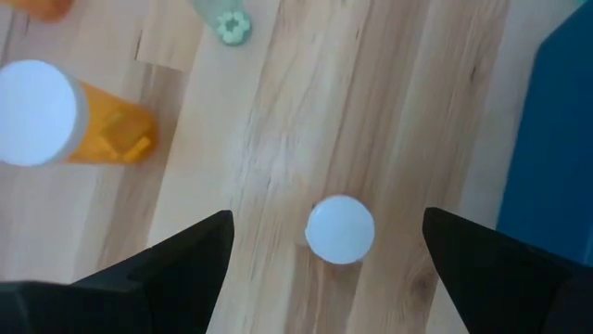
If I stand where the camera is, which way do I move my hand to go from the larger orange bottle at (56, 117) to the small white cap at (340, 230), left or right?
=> Right
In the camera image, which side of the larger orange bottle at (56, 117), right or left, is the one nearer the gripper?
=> Right
